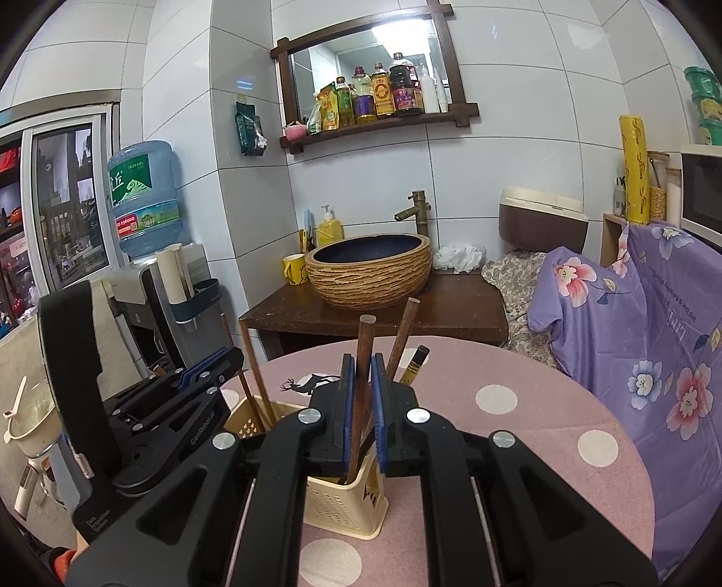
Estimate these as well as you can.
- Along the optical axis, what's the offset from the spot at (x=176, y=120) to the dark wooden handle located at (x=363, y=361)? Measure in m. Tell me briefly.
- Looks like -0.575 m.
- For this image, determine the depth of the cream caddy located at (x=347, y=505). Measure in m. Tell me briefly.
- Looks like 0.169 m.
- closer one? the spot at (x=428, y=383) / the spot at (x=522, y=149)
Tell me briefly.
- The spot at (x=428, y=383).
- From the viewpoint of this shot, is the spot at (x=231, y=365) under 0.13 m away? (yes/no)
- no
